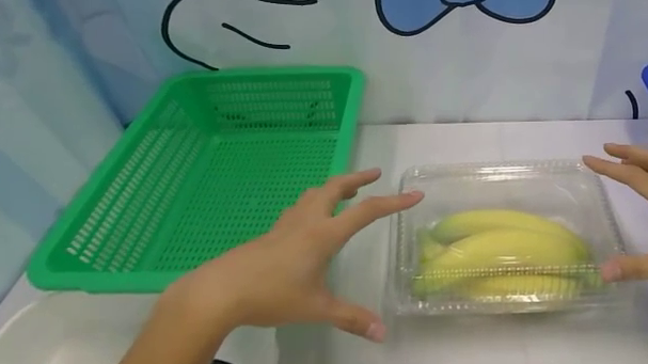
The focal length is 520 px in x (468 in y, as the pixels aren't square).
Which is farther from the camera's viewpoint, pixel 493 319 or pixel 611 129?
pixel 611 129

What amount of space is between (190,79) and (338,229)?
0.401 m

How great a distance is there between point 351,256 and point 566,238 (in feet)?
0.774

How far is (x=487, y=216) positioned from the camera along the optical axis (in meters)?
0.529

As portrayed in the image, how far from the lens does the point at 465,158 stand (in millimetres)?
660

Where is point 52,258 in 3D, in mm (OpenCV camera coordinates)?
(-241, 73, 549)

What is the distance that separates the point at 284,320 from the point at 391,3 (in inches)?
15.58

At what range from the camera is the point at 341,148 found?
1.879 ft

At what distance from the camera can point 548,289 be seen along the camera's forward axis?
1.592 ft

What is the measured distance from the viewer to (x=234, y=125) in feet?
2.534

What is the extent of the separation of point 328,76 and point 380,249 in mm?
257

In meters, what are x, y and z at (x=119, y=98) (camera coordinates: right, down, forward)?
(-0.278, -0.131, 0.784)

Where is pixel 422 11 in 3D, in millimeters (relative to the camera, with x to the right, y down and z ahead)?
(114, -224, 588)

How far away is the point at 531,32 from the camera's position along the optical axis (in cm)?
59.5

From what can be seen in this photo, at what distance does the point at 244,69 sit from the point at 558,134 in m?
0.433

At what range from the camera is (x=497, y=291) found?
0.497m

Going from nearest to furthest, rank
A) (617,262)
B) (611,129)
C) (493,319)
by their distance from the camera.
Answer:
(617,262)
(493,319)
(611,129)

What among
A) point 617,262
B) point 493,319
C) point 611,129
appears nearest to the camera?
point 617,262

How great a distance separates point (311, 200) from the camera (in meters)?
0.447

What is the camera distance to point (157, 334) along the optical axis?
37.2 cm

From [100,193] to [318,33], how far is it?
1.028 feet

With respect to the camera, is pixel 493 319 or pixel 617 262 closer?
pixel 617 262
